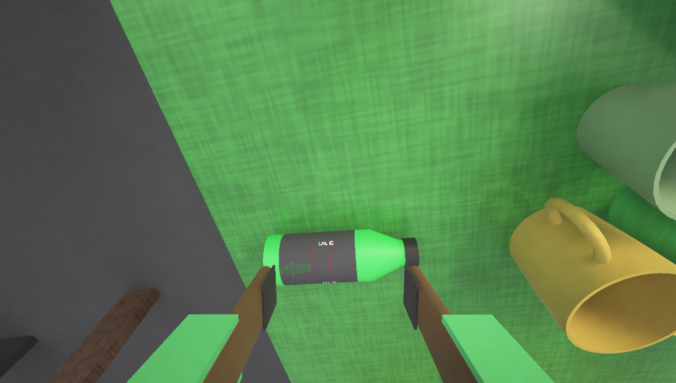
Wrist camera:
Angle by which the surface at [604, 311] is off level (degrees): 88
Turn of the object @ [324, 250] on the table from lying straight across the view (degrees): 5
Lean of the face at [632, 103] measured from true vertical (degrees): 9
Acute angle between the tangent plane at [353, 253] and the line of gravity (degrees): 45
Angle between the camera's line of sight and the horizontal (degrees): 62
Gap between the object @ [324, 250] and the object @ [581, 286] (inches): 4.1
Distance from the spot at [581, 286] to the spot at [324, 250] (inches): 8.2
